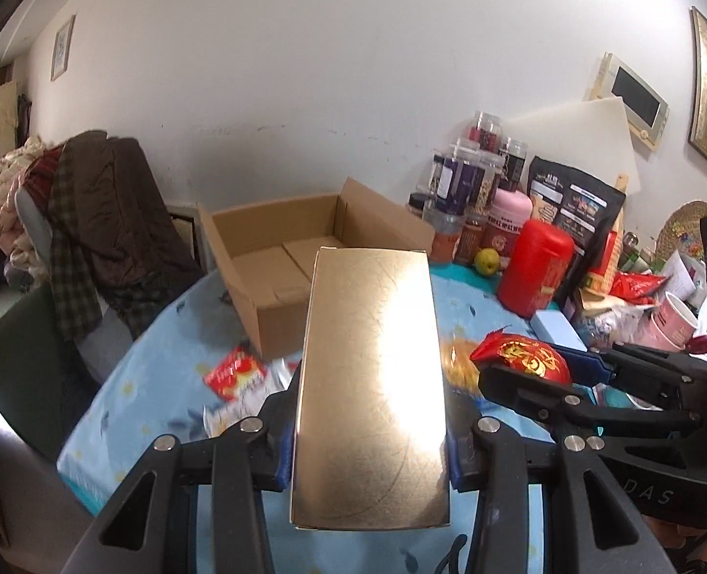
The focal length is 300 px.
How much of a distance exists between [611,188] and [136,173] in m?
1.151

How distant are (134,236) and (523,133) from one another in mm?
1020

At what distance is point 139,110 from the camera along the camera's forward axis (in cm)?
74.7

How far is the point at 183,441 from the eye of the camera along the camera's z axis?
0.221m

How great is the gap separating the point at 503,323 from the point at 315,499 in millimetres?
445

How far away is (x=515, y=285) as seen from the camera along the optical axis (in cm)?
44.7

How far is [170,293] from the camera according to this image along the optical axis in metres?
0.776

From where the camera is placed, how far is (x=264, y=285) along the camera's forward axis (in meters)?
0.428

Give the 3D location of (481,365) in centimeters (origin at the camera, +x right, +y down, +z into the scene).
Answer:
(5.9, 3.6, 12.5)

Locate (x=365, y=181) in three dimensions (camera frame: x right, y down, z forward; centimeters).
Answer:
(2.8, -26.1, 71.2)

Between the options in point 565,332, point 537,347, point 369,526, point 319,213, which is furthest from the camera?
point 319,213

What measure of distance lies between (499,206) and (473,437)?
549 mm

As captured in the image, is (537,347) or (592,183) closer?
(537,347)

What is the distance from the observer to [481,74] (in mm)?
491

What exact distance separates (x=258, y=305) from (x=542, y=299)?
1.409 ft

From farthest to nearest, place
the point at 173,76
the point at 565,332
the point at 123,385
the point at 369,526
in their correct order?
the point at 173,76 > the point at 565,332 > the point at 123,385 > the point at 369,526

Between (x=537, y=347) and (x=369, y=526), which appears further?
(x=537, y=347)

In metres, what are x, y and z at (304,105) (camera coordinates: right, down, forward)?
(-0.125, -0.453, 0.642)

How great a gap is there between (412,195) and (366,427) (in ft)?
1.850

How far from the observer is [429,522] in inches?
2.45

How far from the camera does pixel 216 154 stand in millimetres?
776

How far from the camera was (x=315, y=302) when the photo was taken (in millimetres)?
103

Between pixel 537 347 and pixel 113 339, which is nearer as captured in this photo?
pixel 537 347
